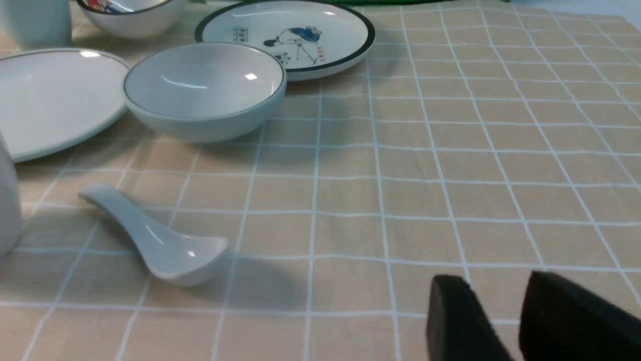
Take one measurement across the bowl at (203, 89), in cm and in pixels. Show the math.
Physical span ≈ 12.2 cm
Opposite edges: (124, 96), (285, 88)
Span in the image = sqrt((285 - 124)^2 + (96 - 88)^2) = 161 px
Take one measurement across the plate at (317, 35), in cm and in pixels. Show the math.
Physical span ≈ 18.5 cm
Opposite edges: (195, 40), (373, 40)
Span in the image = 373 - 195 = 178 px
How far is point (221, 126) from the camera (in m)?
0.331
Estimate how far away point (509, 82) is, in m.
0.463
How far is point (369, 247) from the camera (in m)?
0.298
